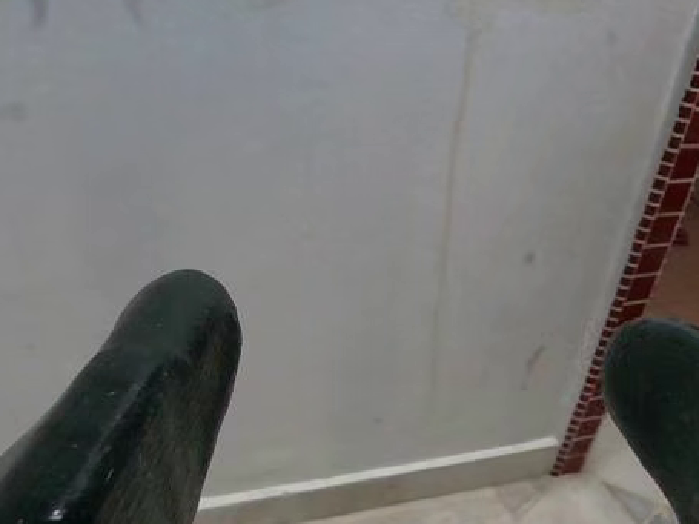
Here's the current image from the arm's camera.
[INFO] lens-to-point <300, 54> distance: 25.1 inches
[INFO] lens-to-point <381, 411> distance: 35.7 inches
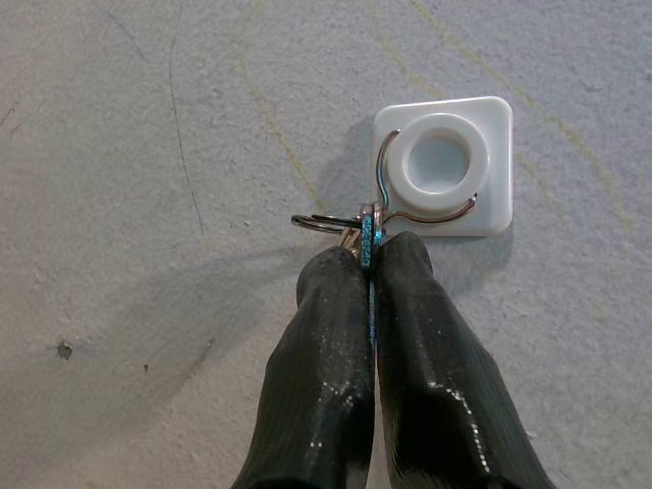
[INFO] lens-to-point <495, 320> distance: 4.5 inches
[INFO] lens-to-point <297, 245> distance: 5.4 inches
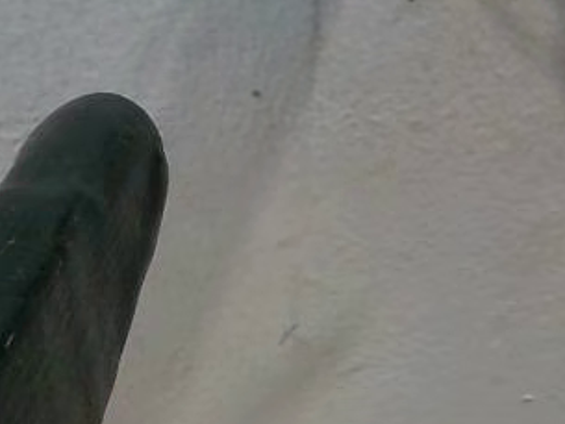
[INFO] lens-to-point <121, 261> distance: 3.4 inches
[INFO] lens-to-point <465, 41> distance: 8.1 inches
